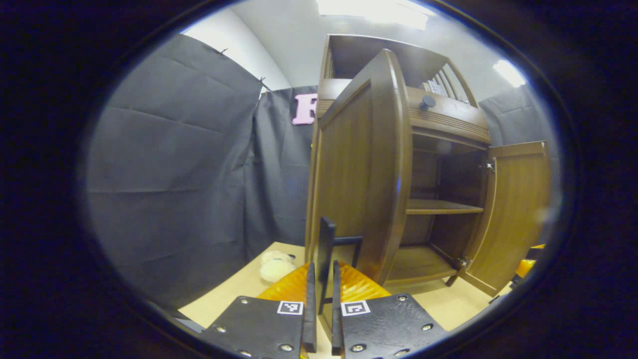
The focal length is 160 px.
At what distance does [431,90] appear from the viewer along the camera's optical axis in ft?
1.730

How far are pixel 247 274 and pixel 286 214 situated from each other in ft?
2.631

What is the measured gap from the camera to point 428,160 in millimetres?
668

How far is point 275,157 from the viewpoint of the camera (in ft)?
4.573

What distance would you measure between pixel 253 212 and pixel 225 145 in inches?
26.61

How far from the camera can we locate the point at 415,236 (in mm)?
694

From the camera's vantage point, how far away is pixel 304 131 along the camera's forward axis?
4.440ft

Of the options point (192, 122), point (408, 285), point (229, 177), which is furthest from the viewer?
point (229, 177)

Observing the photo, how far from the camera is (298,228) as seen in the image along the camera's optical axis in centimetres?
131.3

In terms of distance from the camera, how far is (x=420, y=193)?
2.225 feet

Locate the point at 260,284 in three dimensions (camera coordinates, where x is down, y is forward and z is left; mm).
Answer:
(464, 484, 229)

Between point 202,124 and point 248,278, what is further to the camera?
point 202,124

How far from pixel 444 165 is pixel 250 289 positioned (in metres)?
1.067

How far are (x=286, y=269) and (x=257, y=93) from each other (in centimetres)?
180.4

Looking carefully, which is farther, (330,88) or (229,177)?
(229,177)

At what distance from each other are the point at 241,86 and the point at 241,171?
3.139 feet

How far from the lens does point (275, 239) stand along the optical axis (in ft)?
4.352

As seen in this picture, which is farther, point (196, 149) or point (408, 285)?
point (196, 149)

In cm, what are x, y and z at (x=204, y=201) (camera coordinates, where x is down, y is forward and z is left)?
(14.3, 85.1, 75.1)

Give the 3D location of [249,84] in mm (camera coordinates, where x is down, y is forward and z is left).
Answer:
(-1151, 1257, 710)

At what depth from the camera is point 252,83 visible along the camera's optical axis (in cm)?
129.3

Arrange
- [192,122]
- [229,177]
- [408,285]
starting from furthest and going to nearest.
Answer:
[229,177] > [192,122] > [408,285]

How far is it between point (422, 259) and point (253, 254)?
132.0cm
